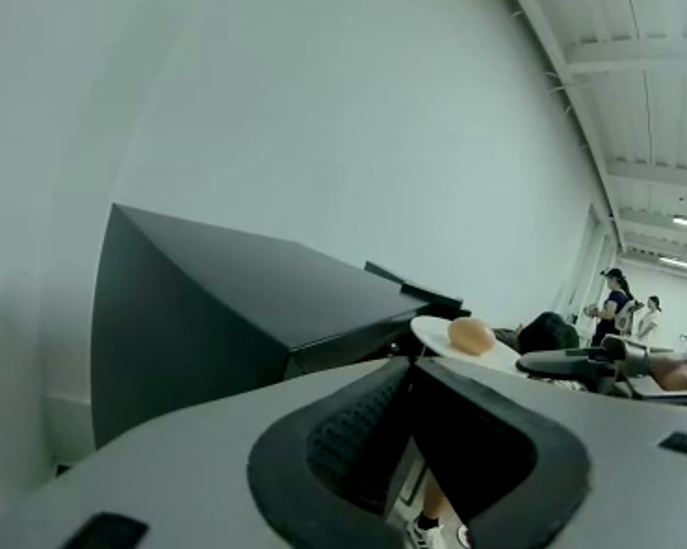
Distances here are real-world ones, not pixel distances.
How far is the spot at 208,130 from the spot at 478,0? Roughly 150.4 centimetres
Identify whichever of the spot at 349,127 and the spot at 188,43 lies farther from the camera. The spot at 349,127
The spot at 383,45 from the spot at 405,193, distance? Roughly 60.9 centimetres
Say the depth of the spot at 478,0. Roughly 92.7 centimetres
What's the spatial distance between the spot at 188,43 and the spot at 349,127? Roughly 56.5 centimetres
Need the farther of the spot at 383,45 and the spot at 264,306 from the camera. The spot at 383,45
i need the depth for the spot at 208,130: Roughly 70.1 centimetres
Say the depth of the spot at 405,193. Roughly 111.7 centimetres
